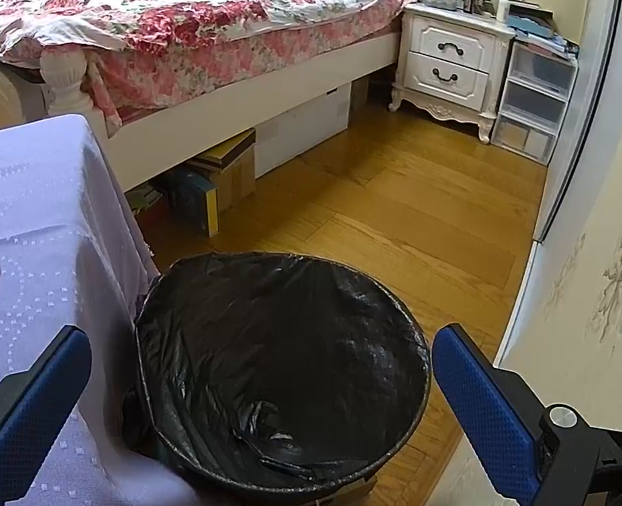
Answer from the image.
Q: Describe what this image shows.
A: A gripper is over an open bin with a black liner in a bedroom, with a floral-covered bed, boxes under it, a white nightstand and a wooden floor.
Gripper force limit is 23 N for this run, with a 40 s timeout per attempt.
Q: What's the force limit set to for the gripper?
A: 23 N
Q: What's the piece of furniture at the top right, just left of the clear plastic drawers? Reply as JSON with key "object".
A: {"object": "white nightstand"}
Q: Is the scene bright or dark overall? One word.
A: Bright
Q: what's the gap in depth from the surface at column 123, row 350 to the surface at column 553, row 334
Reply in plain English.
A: From the viewpoint, the surface at column 553, row 334 is farther than the surface at column 123, row 350 by approximately 8.8cm.
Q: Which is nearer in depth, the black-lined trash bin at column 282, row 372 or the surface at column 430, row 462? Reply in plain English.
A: Looking at the black-lined trash bin at column 282, row 372 and the surface at column 430, row 462, the camera sits closer to the black-lined trash bin at column 282, row 372.
